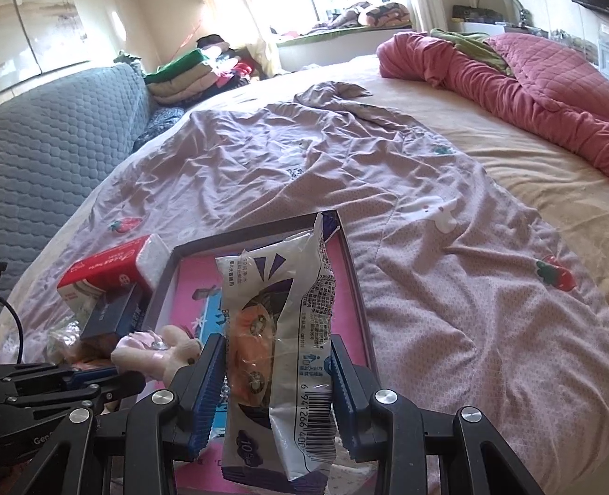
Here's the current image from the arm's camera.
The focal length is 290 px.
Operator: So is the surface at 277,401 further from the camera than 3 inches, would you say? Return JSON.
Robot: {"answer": true}
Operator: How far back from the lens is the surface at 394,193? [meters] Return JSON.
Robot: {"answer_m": 0.400}
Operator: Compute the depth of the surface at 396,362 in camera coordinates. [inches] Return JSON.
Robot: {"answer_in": 8.2}
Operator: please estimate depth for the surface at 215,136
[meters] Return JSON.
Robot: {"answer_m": 0.731}
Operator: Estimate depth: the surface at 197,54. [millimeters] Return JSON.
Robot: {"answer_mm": 1499}
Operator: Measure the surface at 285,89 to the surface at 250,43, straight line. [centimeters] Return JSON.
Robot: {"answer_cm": 152.1}
